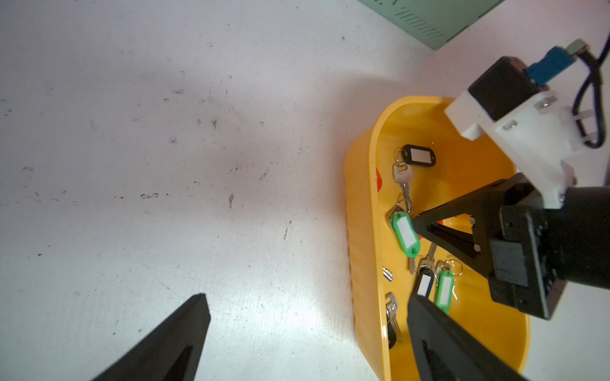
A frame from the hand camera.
Tell me whether the yellow storage box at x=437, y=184 is left or right of the end effector. -> right
Can you confirm the green-tagged key at x=445, y=275 lies to the right of the end effector? -> yes
gripper pushed 20 centimeters where it points... still short of the green-tagged key at x=445, y=275? -> no
